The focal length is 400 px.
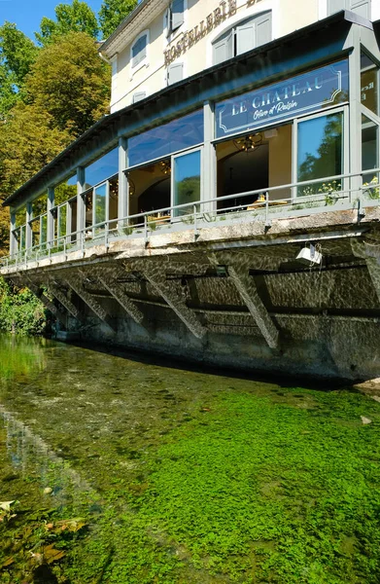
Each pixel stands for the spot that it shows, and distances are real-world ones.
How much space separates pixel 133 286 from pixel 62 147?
865 inches

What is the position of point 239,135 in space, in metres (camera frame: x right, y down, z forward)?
(1.42, -4.48, 11.45)

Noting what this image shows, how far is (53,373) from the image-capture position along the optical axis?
1356 cm

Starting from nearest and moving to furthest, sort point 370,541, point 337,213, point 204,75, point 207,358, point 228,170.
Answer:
point 370,541 < point 337,213 < point 204,75 < point 207,358 < point 228,170

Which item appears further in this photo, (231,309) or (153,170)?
(153,170)

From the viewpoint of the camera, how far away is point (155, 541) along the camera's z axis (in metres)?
4.19

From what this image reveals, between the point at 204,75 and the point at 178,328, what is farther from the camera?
the point at 178,328

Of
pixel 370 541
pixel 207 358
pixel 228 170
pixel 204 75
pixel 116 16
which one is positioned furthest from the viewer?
pixel 116 16

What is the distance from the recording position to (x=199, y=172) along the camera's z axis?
12.2 meters

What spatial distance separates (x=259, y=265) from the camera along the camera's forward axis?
10.8 meters

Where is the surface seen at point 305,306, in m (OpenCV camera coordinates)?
(3.15, 0.38, 10.88)

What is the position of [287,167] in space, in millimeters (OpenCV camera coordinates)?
(3161, -4031, 12969)

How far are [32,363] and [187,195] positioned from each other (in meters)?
8.79

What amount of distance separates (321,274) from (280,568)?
7.62m

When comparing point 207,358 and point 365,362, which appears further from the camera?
point 207,358

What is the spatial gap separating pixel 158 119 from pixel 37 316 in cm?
1683

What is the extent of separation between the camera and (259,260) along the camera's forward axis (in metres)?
10.5

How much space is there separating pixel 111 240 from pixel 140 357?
490 centimetres

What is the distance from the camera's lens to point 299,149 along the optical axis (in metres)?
10.0

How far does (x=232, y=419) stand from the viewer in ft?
27.0

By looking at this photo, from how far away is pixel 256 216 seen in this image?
10.2 meters

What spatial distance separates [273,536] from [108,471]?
265 centimetres

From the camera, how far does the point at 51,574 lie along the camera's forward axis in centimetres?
374
